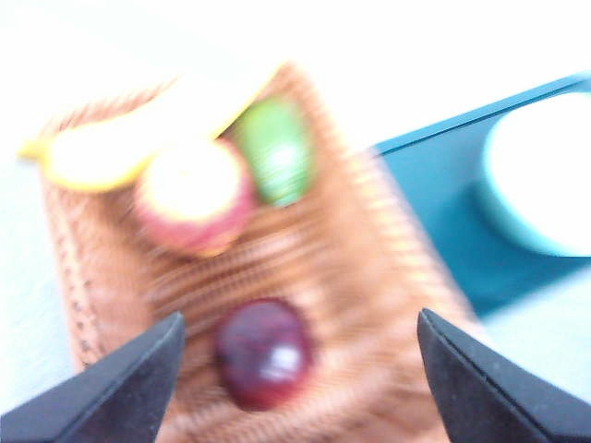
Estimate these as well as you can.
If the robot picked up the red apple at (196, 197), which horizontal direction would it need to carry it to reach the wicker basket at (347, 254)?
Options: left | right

right

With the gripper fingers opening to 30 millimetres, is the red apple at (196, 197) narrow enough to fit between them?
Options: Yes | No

No

